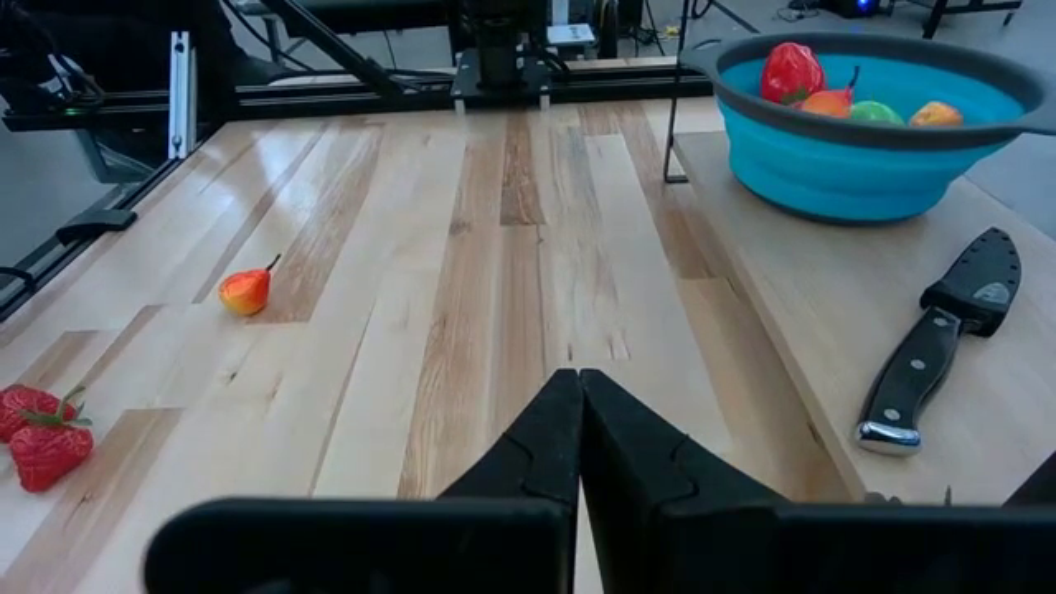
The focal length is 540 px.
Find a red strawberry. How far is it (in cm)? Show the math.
Pixel: (53, 444)
Endpoints: (48, 415), (56, 480)
Size in pixels = √((56 - 48)² + (480 - 415)²) = 65 px
True size ≈ 3.5 cm
Distance from the camera = focal length · true size / size in pixels = 540 · 3.5 / 65 = 29.1 cm
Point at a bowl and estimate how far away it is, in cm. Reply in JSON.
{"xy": [842, 170], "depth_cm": 31.0}
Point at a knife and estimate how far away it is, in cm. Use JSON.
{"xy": [966, 302], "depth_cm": 27.0}
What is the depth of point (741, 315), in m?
0.362
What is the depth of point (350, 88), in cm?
70.7
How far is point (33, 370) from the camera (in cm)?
35.1
